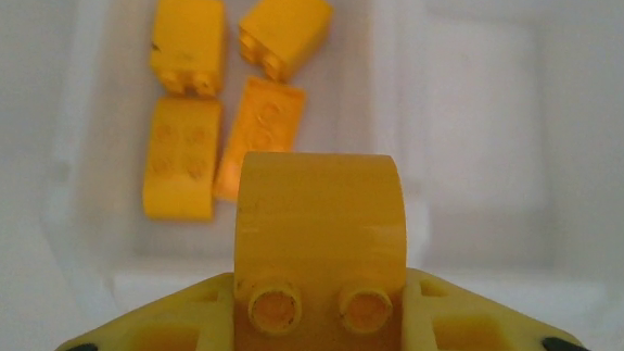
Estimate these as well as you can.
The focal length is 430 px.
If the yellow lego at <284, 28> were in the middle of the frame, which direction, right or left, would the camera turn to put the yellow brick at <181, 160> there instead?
left

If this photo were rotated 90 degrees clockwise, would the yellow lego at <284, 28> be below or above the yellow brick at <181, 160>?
below

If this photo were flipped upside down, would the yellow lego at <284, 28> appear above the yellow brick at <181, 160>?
no

